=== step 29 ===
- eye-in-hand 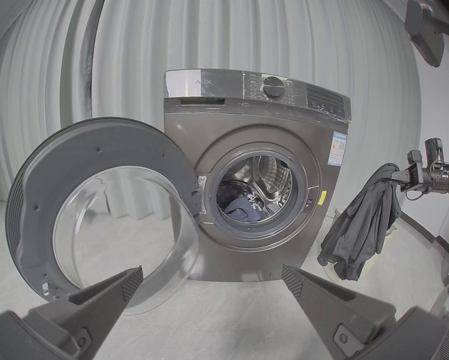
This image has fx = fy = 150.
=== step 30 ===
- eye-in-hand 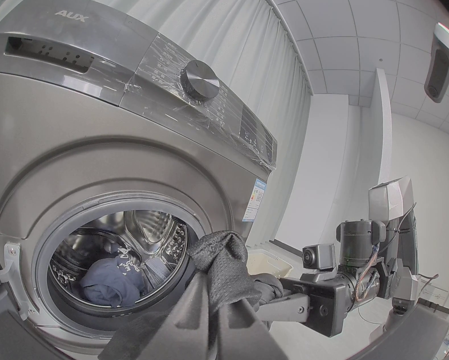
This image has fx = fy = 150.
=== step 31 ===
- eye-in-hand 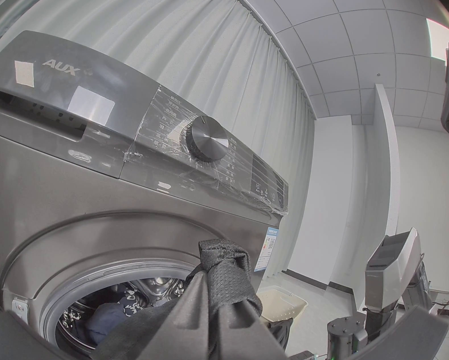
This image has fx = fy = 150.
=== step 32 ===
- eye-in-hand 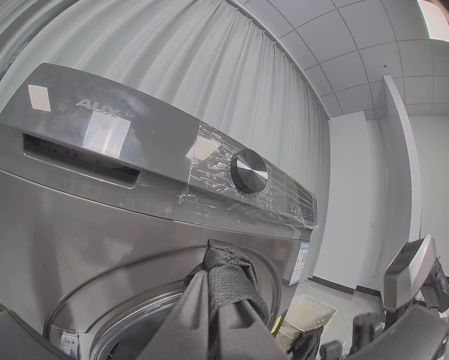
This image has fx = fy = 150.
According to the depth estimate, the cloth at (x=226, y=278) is 7.1 centimeters from the camera.
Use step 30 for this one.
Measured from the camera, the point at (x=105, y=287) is 22.9 centimeters away.
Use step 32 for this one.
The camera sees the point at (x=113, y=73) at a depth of 51.9 centimeters.
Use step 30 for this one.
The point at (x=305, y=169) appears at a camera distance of 231.8 centimeters.
